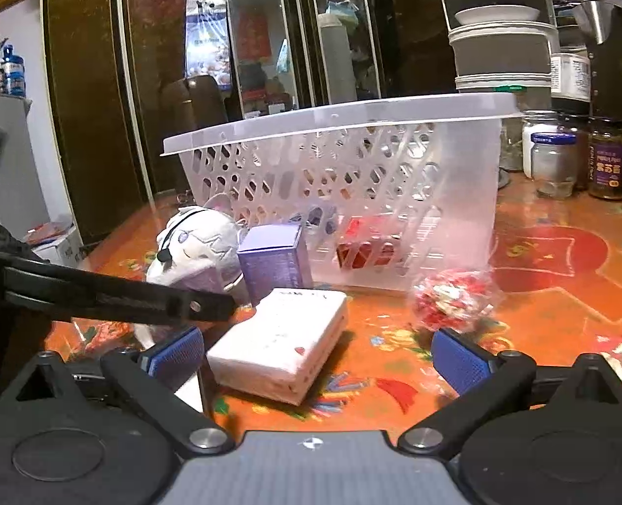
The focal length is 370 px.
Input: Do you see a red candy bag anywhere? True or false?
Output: true
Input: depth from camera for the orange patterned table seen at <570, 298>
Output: 8.0 in, roughly.
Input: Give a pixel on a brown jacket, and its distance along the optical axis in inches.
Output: I'd need a view that shows the brown jacket, and this one doesn't.
